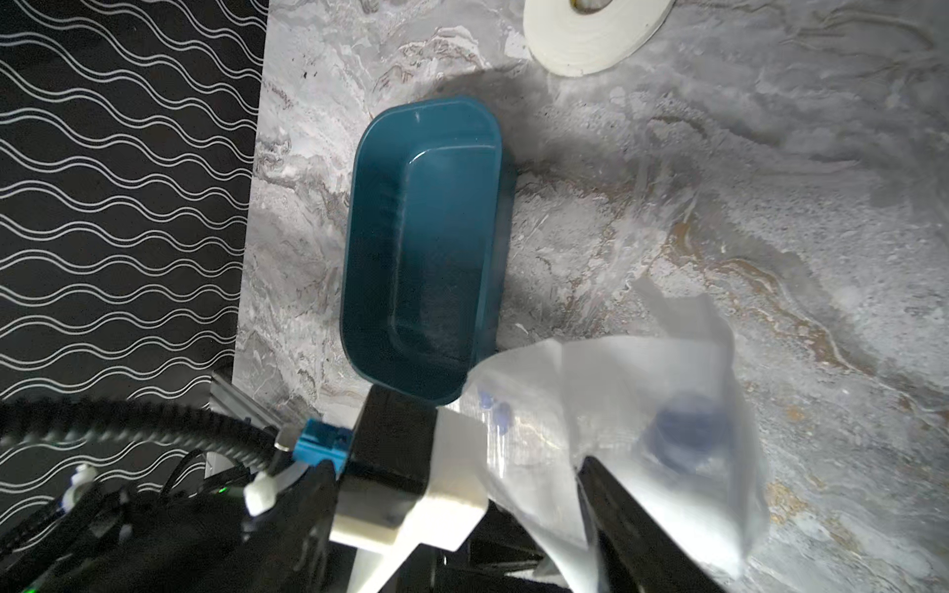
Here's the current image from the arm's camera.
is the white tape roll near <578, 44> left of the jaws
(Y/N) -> N
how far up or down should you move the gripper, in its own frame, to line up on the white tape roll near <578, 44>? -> up: 13.6 cm
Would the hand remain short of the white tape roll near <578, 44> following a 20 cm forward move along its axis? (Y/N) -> Y
